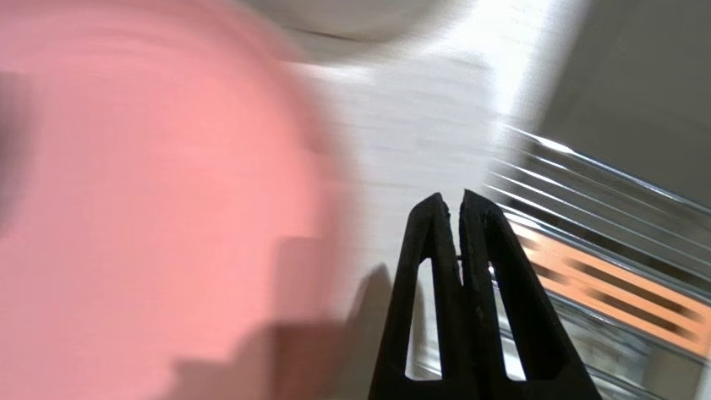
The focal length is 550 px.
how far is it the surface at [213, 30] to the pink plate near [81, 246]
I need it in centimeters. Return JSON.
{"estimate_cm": 9.5}
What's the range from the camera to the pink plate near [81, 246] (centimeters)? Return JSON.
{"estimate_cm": 21.5}
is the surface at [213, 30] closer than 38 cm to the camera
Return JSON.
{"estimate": true}
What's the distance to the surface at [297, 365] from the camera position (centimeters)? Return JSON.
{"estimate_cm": 19.0}
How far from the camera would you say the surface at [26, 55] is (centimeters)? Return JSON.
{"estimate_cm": 23.0}
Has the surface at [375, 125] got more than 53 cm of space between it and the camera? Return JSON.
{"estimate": false}
